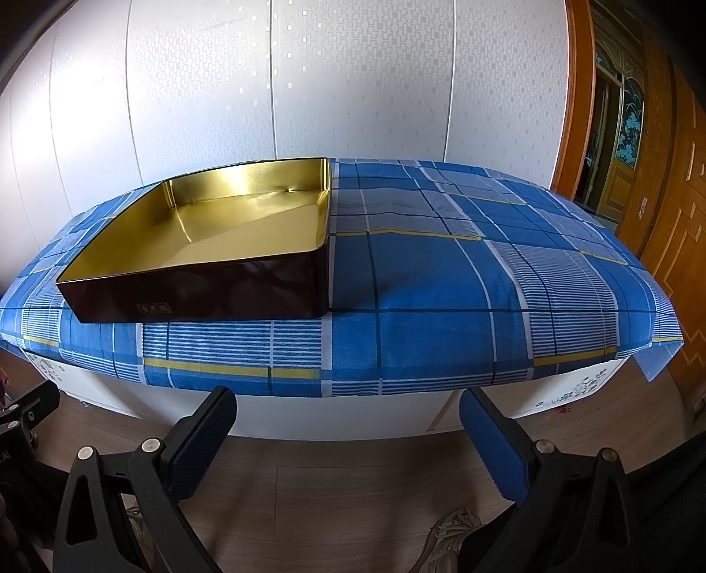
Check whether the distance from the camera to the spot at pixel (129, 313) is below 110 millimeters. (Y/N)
N

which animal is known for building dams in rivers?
the beaver

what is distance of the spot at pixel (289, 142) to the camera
646 millimeters

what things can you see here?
an open tin, a checked tablecloth, a table, a door, a shoe, gripper jaws

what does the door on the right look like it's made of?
it looks like it's made of wood.

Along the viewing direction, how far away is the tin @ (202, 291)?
181 millimeters

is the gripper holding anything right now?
no, nothing

